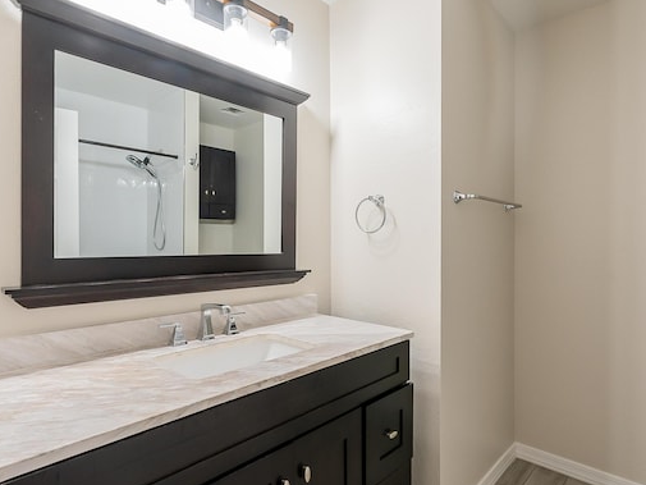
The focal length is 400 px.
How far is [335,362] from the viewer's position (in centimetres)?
118

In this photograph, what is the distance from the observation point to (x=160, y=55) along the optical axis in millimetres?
1375

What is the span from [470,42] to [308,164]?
0.90m

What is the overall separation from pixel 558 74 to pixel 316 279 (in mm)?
1653

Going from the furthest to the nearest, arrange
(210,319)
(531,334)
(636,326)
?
(531,334)
(636,326)
(210,319)

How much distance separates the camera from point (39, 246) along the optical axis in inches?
45.0

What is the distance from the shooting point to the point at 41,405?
865 mm

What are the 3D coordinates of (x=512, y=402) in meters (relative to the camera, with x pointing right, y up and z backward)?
(1.07, -0.90, -2.19)

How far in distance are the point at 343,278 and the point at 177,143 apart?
3.12ft

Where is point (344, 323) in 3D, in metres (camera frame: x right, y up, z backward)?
(0.09, -0.34, -1.68)

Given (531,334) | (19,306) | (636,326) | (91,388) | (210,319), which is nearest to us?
(91,388)

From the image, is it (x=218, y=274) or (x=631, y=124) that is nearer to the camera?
(x=218, y=274)

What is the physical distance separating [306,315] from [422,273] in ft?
1.86

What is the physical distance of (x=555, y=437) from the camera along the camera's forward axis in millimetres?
2069

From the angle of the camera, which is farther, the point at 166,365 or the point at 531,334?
the point at 531,334

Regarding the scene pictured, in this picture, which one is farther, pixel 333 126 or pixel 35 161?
pixel 333 126

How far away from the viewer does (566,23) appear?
2.06 m

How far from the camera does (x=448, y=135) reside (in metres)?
1.62

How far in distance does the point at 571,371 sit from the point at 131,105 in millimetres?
2321

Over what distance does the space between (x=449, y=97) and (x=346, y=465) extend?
1414mm

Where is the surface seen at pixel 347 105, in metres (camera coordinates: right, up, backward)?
(0.12, 0.65, -1.94)

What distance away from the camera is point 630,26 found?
73.7 inches

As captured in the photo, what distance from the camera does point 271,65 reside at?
5.74 feet
